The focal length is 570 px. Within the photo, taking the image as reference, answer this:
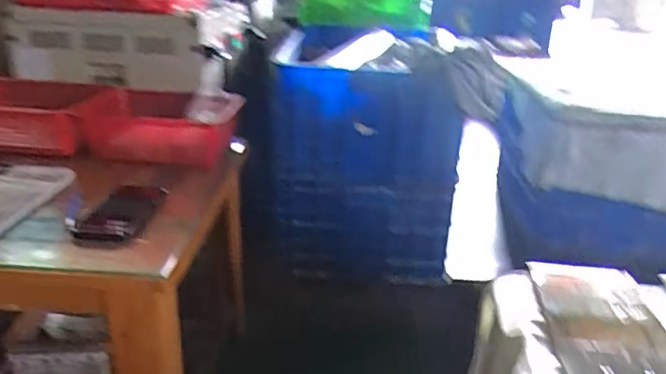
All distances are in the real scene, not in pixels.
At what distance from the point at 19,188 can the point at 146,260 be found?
0.36m

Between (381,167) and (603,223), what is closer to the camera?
(381,167)

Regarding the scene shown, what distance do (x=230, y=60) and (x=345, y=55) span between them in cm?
32.9

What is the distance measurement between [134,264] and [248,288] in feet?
2.40

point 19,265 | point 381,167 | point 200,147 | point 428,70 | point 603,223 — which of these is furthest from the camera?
point 603,223

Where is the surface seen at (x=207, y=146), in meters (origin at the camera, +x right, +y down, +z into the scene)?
(-0.221, -0.072, 1.003)

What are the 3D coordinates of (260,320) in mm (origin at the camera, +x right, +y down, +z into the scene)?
(-189, 348, 1481)

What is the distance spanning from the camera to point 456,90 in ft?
3.73

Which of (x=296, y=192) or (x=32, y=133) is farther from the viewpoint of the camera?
(x=296, y=192)

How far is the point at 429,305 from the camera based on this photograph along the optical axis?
133.2cm

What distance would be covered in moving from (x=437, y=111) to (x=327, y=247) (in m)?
0.41

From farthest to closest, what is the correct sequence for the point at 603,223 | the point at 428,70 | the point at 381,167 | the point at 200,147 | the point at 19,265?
the point at 603,223
the point at 381,167
the point at 428,70
the point at 200,147
the point at 19,265

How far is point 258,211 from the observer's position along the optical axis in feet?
4.29

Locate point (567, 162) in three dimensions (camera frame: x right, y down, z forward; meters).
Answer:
(0.551, -0.058, 1.340)

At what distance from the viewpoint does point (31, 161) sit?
1.04 meters

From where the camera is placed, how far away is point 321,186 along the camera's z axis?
4.050 feet

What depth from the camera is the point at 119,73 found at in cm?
135.4

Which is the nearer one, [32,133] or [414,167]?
[32,133]

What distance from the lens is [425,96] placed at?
1.17 m

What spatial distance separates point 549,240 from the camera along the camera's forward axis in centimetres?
151.4

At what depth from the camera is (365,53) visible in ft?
4.91

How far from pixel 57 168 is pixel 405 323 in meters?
0.83

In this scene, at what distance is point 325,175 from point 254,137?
0.18 meters
